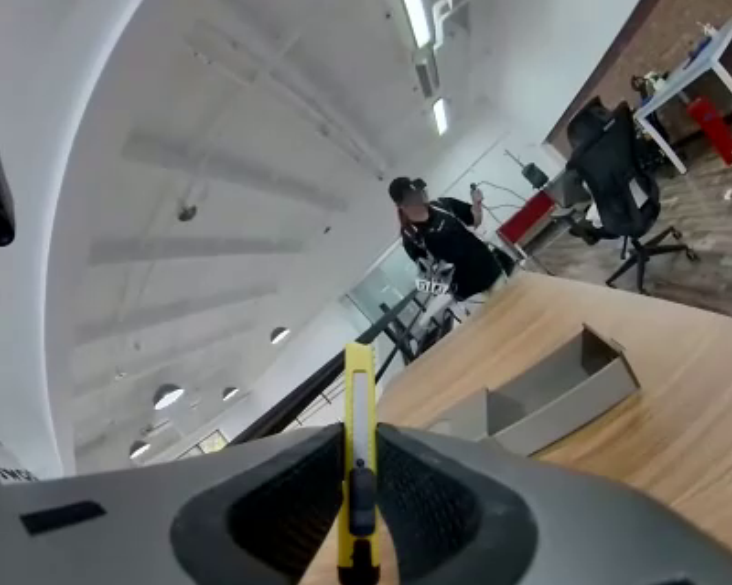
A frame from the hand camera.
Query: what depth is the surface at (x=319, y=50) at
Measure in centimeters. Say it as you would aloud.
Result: Two hundred eight centimetres.
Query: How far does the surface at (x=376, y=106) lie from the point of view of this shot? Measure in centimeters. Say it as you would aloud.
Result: Three hundred nineteen centimetres.
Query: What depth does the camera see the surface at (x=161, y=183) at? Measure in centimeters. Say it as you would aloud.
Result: Two hundred eleven centimetres.
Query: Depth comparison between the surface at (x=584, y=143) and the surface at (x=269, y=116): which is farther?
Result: The surface at (x=269, y=116).
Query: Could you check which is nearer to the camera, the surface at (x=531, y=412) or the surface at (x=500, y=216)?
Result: The surface at (x=531, y=412).
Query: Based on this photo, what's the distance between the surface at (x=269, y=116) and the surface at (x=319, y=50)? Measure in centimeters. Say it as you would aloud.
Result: Eighty centimetres.
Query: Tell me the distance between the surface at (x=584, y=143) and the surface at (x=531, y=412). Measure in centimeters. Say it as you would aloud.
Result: One hundred sixty-five centimetres.
